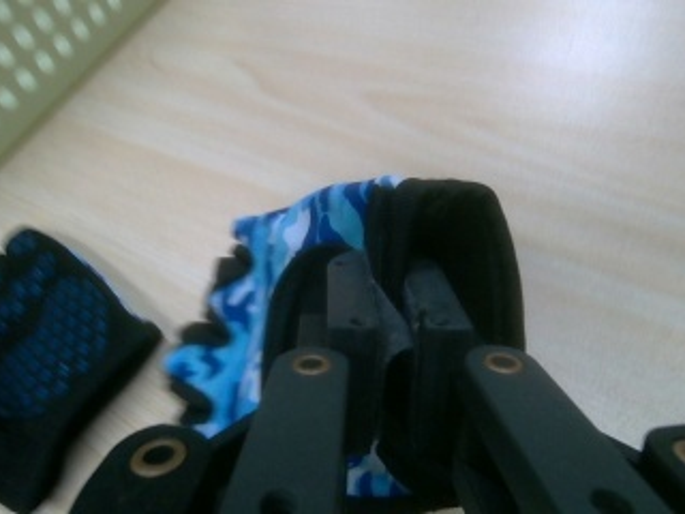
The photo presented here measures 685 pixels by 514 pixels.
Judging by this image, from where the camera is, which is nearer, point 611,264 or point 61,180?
point 611,264

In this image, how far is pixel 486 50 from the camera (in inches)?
8.60

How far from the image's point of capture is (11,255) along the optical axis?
204mm

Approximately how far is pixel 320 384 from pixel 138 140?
0.711 ft

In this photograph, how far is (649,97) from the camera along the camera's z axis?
184 millimetres

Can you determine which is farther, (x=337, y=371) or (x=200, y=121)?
(x=200, y=121)

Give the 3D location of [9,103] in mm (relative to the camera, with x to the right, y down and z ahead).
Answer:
(-182, -84, 250)

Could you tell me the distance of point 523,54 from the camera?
0.693 ft

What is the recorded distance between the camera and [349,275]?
94 mm

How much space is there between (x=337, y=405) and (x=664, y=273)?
0.442 feet

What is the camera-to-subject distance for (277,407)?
61 millimetres

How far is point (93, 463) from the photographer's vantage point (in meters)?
0.15

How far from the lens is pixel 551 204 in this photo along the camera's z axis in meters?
0.17

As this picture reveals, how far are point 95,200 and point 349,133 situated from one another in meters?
0.13

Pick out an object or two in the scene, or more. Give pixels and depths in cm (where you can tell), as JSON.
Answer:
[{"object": "black glove", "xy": [22, 343], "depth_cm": 18.1}, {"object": "blue camouflage glove", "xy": [305, 230]}]

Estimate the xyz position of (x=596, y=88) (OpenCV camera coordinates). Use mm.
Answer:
(104, -69, 192)

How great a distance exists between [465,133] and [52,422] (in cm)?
19.1

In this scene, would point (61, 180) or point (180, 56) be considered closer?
point (61, 180)
